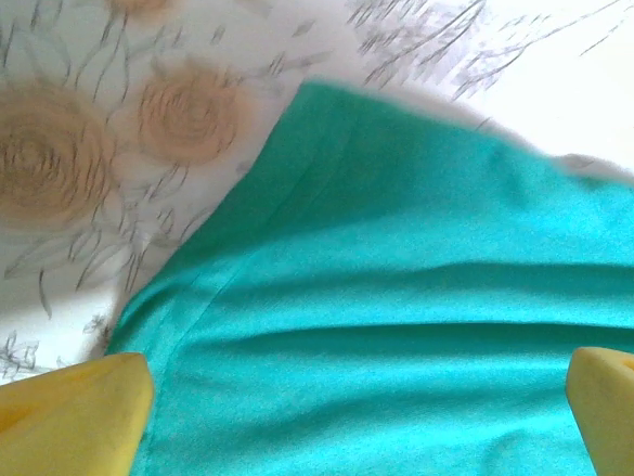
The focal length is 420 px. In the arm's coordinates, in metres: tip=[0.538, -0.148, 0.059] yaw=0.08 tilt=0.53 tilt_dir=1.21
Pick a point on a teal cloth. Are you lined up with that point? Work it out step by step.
Teal cloth: pixel (379, 308)
Going straight down, the gripper lands at: (330, 334)
Gap right in the picture ~ 0.016 m
Gap up in the picture ~ 0.007 m
Picture right, in the arm's axes = (cos(yaw), sin(yaw)) = (cos(0.08), sin(0.08)) = (0.997, 0.080)
Picture up, in the arm's axes = (-sin(yaw), cos(yaw)) = (-0.080, 0.997)
Move = gap right * picture right + gap up * picture up = 0.016 * (0.997, 0.080) + 0.007 * (-0.080, 0.997) = (0.015, 0.008) m
Target = tip + move = (0.538, -0.148) + (0.015, 0.008) = (0.553, -0.140) m
Distance to move = sqrt(0.015**2 + 0.008**2) = 0.017 m
Lined up (within 0.02 m)? 0.017 < 0.02, so yes
